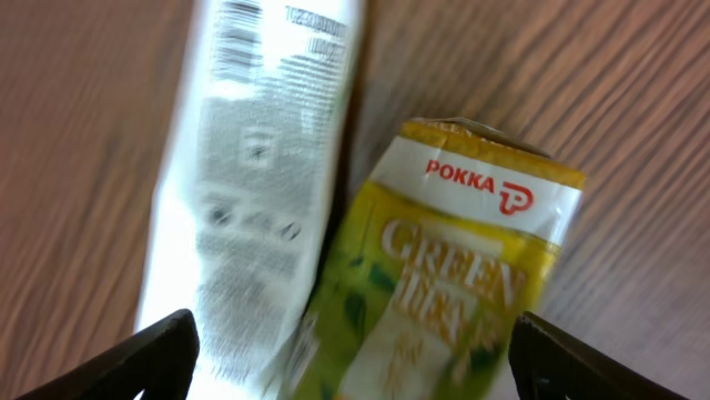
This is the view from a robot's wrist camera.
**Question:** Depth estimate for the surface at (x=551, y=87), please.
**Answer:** That's 0.14 meters.

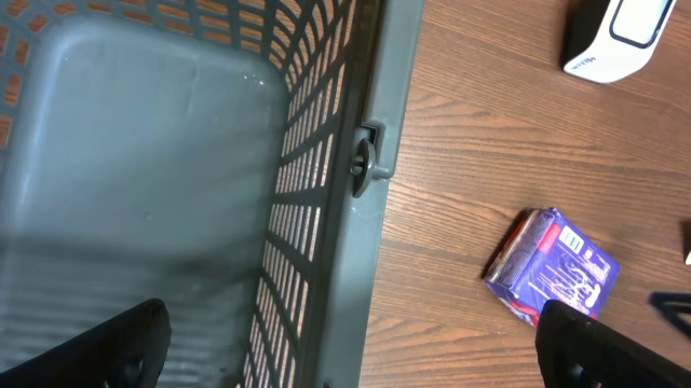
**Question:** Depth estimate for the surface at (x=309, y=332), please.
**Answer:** That's 0.14 meters.

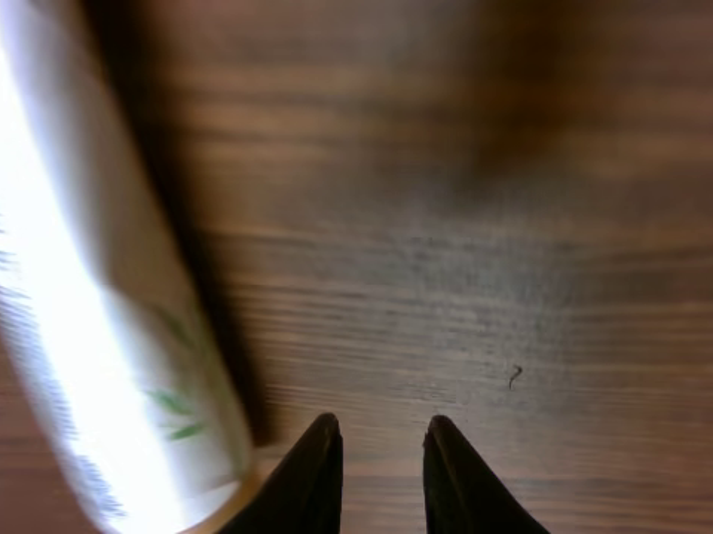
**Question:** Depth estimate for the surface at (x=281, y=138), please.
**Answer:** That's 0.11 meters.

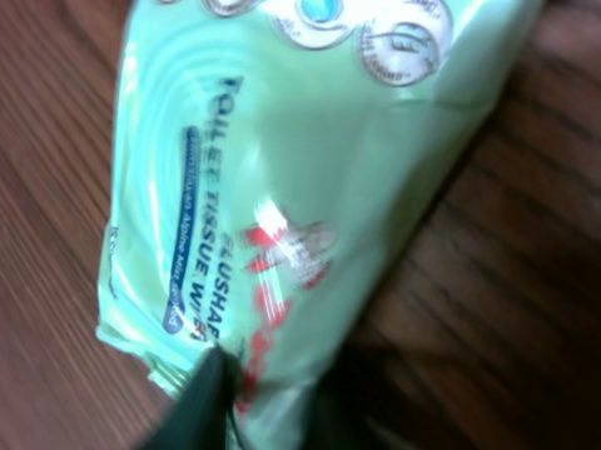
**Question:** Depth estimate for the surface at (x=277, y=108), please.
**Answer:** That's 0.07 meters.

